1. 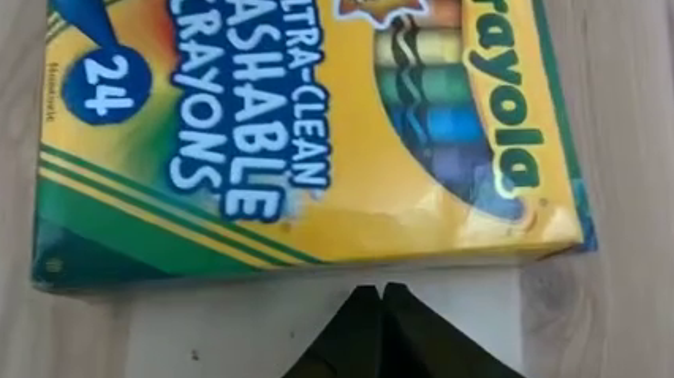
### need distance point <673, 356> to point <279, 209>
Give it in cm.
Approximately 10 centimeters.

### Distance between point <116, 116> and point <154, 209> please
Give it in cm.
Estimated: 2 centimeters.

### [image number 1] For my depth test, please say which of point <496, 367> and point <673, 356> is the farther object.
The more distant is point <673, 356>.

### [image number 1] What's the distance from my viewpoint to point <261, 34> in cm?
I'd estimate 10 centimeters.

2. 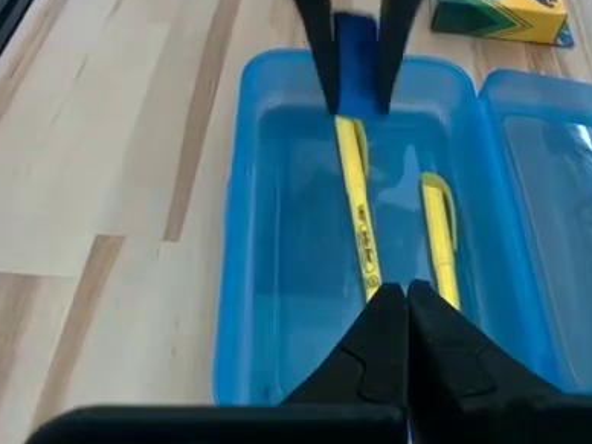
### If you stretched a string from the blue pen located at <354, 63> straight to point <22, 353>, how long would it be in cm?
Just about 21 centimeters.

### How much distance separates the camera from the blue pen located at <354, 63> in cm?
Roughly 22 centimeters.

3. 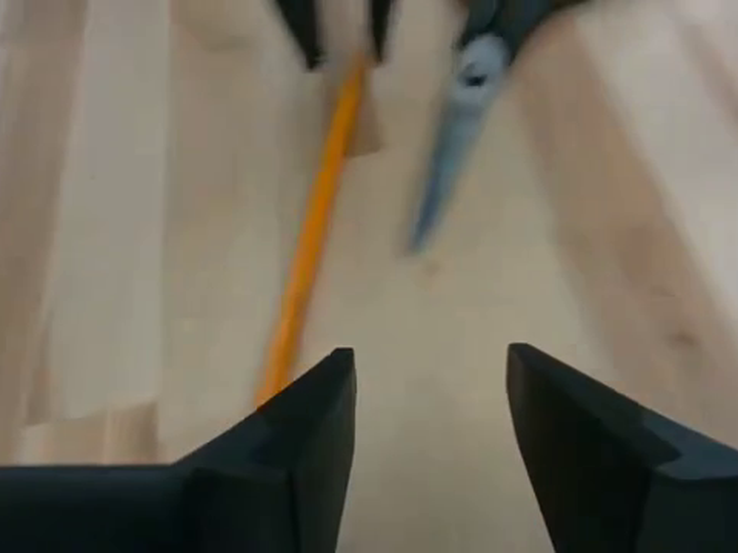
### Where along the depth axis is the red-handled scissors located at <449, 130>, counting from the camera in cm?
Maybe 17 centimeters.

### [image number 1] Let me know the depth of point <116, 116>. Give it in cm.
I'd estimate 9 centimeters.

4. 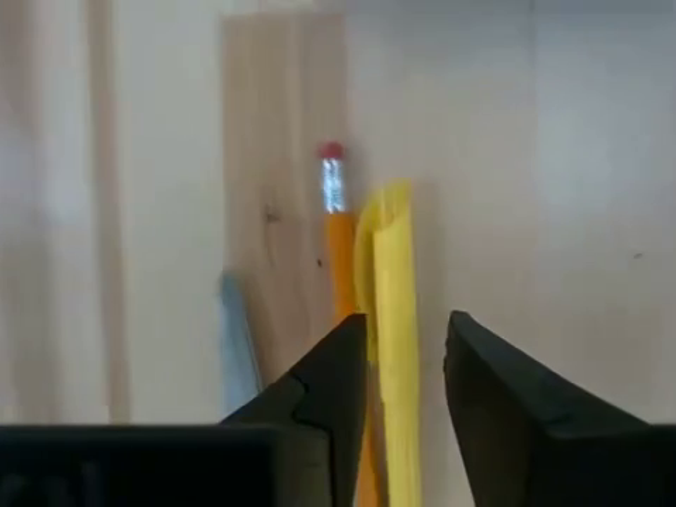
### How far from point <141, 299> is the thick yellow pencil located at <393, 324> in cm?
~8 centimeters

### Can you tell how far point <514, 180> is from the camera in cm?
It's 12 centimeters away.

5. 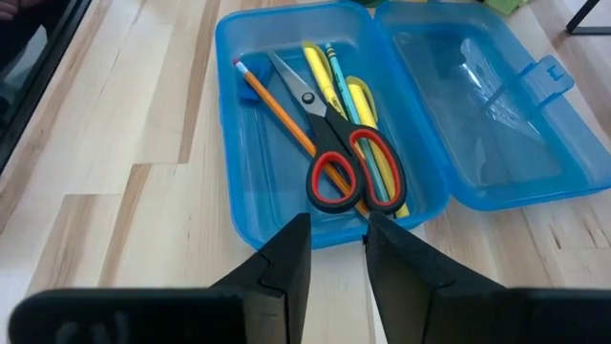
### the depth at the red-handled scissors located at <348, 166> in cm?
Somewhere near 22 centimeters.

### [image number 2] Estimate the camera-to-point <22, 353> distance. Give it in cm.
Point <22, 353> sits about 25 centimeters away.

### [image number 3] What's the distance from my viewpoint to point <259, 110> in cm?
Approximately 19 centimeters.

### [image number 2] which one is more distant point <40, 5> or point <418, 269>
Looks like point <40, 5>.

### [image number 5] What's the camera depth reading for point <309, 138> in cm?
About 26 centimeters from the camera.

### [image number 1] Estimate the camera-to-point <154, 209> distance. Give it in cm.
Looks like 9 centimeters.

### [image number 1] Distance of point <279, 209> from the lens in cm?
Its depth is about 9 centimeters.

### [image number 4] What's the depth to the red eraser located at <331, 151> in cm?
Depth: 13 centimeters.

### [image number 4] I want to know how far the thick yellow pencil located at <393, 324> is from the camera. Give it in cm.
About 12 centimeters.

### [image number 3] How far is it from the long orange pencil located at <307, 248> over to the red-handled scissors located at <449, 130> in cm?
Roughly 6 centimeters.

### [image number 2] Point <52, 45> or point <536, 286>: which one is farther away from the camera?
My answer is point <52, 45>.

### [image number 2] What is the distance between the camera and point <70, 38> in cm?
35 centimeters.

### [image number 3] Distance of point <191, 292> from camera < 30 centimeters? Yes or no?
yes

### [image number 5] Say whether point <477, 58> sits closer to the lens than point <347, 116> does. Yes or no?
no

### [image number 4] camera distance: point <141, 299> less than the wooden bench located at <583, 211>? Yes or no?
no

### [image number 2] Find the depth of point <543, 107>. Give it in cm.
Estimated at 34 centimeters.

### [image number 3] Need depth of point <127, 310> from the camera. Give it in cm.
Maybe 16 centimeters.

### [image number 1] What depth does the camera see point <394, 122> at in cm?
Approximately 9 centimeters.

